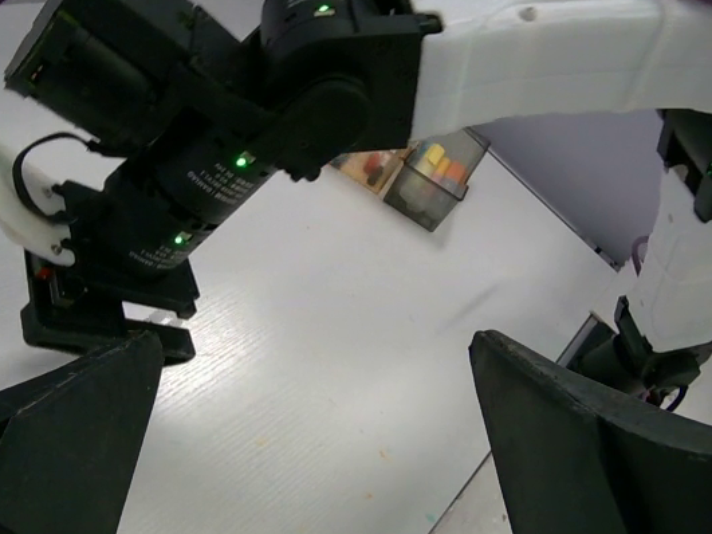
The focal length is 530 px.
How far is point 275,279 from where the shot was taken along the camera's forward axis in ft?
1.628

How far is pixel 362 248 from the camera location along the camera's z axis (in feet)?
1.878

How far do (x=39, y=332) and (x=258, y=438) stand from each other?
0.206 meters

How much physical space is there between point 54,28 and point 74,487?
16.1cm

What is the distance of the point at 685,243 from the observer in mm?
366

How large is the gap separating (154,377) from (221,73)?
0.127 metres

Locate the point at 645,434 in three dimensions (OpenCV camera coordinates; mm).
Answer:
(41, 24, 75)

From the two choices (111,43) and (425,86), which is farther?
(425,86)

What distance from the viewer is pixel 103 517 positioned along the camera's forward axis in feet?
0.365

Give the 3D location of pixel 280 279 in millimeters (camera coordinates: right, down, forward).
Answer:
(-72, 12, 499)

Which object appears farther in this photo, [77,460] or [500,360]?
[500,360]

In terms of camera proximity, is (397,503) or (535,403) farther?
(397,503)

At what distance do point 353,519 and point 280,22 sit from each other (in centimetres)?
34.4

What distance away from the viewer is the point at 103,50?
19.1cm

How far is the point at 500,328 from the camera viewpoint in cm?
59.2

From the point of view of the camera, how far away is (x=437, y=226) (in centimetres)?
62.9

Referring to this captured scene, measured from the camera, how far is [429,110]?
0.741 feet

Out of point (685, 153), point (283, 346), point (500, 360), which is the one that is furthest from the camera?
point (283, 346)

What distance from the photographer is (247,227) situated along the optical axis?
0.520 m

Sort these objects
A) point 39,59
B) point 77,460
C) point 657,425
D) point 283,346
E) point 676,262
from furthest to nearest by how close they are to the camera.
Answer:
point 283,346, point 676,262, point 39,59, point 77,460, point 657,425

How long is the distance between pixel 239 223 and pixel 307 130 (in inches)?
12.54

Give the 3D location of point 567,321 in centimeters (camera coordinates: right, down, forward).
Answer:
(26.0, 6.7, 65.1)

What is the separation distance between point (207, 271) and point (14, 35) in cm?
34.1
